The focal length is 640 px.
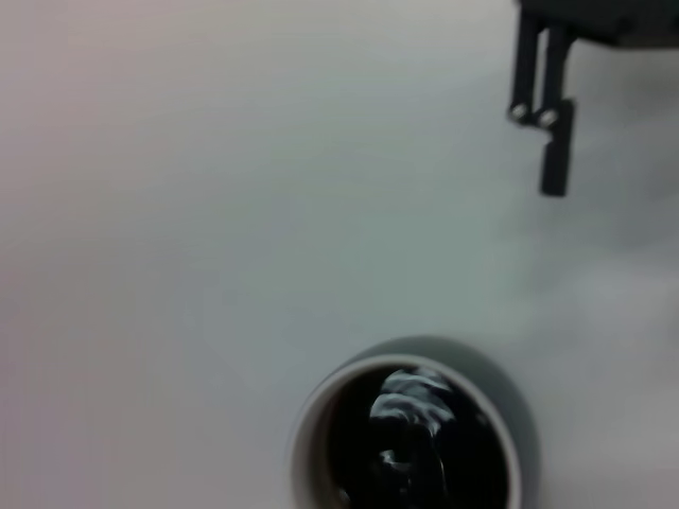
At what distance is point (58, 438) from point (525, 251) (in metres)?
0.240

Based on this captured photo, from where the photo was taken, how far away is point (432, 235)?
27.2 cm

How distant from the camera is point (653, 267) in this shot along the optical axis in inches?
9.68

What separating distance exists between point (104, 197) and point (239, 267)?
0.084 meters

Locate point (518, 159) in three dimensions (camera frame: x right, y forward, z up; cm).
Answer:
(7.6, 26.4, 4.0)

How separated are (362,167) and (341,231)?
0.030 meters

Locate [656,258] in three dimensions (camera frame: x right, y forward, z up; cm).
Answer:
(12.2, 24.6, 0.0)

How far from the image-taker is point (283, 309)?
28.9 cm

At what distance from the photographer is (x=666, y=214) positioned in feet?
0.808

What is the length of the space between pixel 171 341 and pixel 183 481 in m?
0.064

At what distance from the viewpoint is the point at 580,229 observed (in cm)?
25.5

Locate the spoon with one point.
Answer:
(407,407)

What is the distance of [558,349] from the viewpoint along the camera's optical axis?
25.3cm

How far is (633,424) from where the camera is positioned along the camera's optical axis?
242 millimetres

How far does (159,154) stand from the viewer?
31.7 cm
